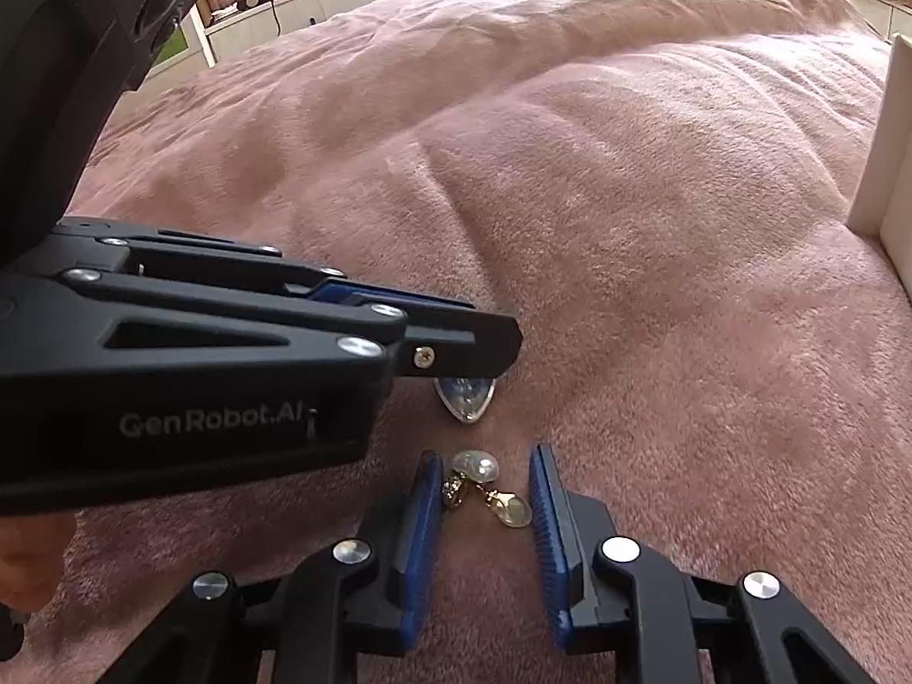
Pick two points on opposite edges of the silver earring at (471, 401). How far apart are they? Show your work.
Physical size ≈ 1.4 cm
Opposite edges: (441, 401), (490, 401)
Size in pixels = 490 − 441 = 49 px
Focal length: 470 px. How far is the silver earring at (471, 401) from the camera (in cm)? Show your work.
Distance = focal length × physical size / size in pixels = 470 × 1.4 / 49 = 13.4 cm
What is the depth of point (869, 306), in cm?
13.1
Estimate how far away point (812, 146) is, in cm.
18.9
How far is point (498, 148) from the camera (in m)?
0.19
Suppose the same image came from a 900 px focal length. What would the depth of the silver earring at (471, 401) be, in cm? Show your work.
Distance = focal length × physical size / size in pixels = 900 × 1.4 / 49 = 25.7 cm
